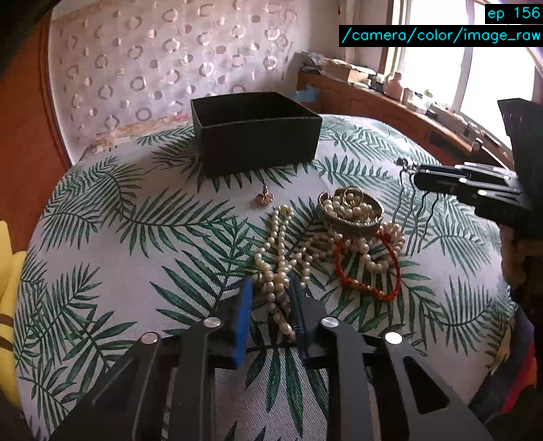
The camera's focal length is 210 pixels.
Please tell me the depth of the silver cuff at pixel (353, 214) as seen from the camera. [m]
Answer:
0.168 metres from the camera.
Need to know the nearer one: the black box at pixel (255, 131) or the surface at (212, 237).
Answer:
The surface at (212, 237) is closest.
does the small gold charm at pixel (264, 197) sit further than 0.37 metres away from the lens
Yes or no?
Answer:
No.
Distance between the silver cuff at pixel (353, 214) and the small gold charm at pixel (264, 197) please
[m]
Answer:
My estimate is 0.078 metres.
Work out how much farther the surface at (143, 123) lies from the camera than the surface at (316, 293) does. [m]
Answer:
About 0.901 metres.
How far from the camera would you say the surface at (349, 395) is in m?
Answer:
Maybe 0.042 metres.
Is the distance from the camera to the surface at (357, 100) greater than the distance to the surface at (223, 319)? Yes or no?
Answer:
Yes.
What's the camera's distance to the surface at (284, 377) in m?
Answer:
Roughly 0.094 metres.
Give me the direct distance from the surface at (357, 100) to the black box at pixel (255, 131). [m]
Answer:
About 1.613 metres, straight-line.
